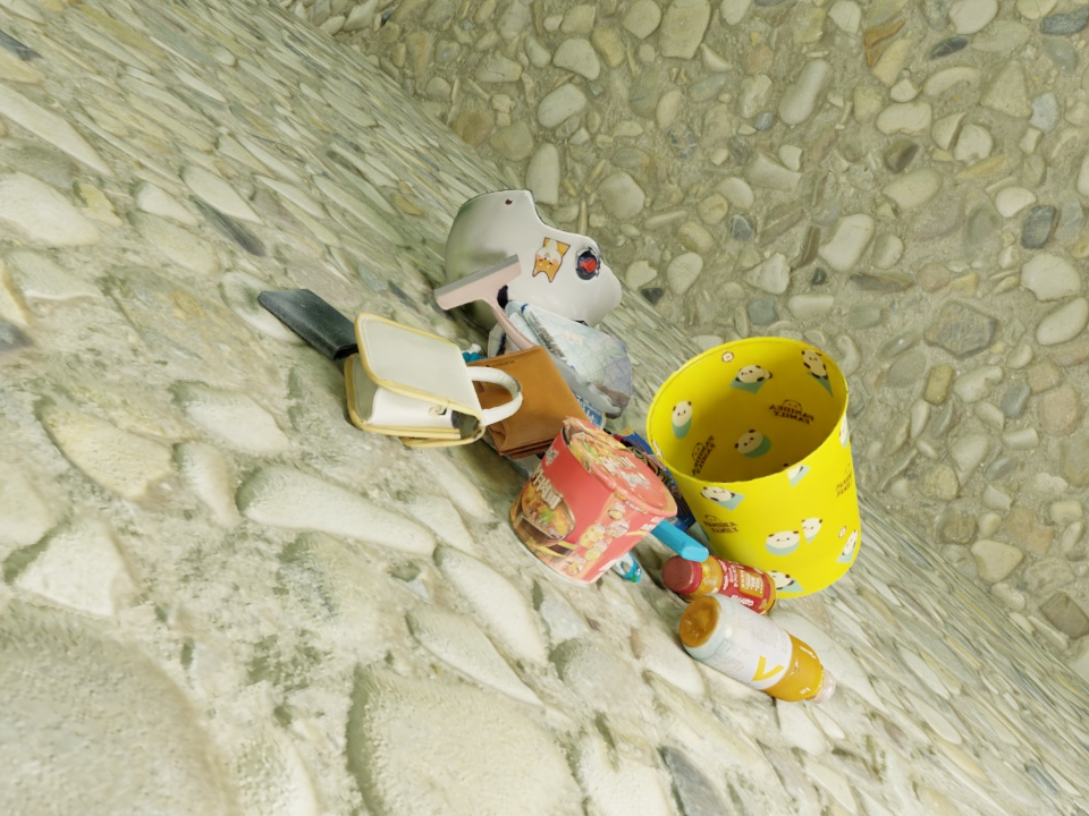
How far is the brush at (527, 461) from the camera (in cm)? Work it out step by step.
Opposite edges: (472, 345), (640, 580)
Actual size across the view ≈ 31.2 cm
Size in the image = √((640 − 472)² + (580 − 345)²) = 289 px
Focal length ≈ 1040 px
Depth = focal length × actual size ÷ size in the image = 1040 × 31.2 ÷ 289 = 112.3 cm
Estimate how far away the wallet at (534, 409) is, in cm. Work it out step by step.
Opposite edges: (517, 350), (541, 453)
Actual size across the view ≈ 11.0 cm
Size in the image = √((541 − 517)² + (453 − 350)²) = 106 px
Depth = focal length × actual size ÷ size in the image = 1040 × 11.0 ÷ 106 = 107.9 cm
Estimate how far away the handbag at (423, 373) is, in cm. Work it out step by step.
Opposite edges: (345, 360), (512, 415)
Actual size across the view ≈ 16.9 cm
Size in the image = √((512 − 345)² + (415 − 360)²) = 176 px
Depth = focal length × actual size ÷ size in the image = 1040 × 16.9 ÷ 176 = 99.9 cm
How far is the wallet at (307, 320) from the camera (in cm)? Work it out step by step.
Opposite edges: (265, 291), (349, 355)
Actual size across the view ≈ 10.9 cm
Size in the image = √((349 − 265)² + (355 − 291)²) = 106 px
Depth = focal length × actual size ÷ size in the image = 1040 × 10.9 ÷ 106 = 106.9 cm
